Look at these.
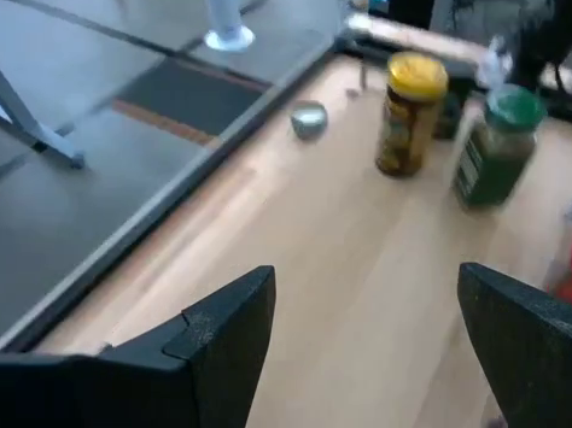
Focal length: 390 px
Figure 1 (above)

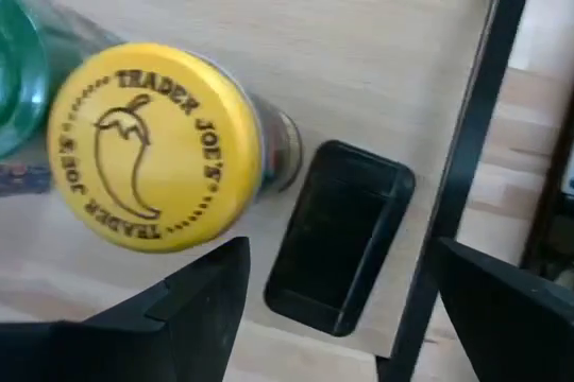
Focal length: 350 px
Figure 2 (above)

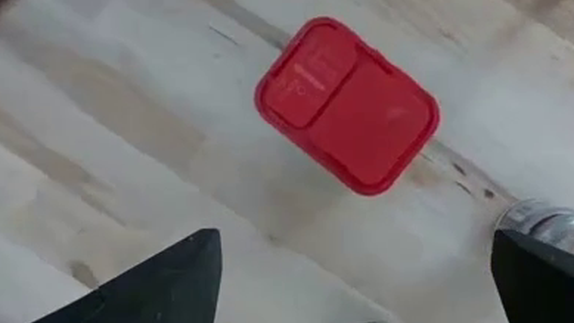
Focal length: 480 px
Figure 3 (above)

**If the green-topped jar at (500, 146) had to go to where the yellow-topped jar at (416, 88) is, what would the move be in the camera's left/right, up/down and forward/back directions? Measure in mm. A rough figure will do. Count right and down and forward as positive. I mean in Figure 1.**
[-67, -46, 0]

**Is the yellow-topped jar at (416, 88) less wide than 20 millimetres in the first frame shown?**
Nope.

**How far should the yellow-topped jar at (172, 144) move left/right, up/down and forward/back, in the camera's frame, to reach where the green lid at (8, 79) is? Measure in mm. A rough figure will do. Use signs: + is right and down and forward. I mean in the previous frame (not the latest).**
[-45, -18, 8]

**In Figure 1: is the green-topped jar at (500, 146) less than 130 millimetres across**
Yep.

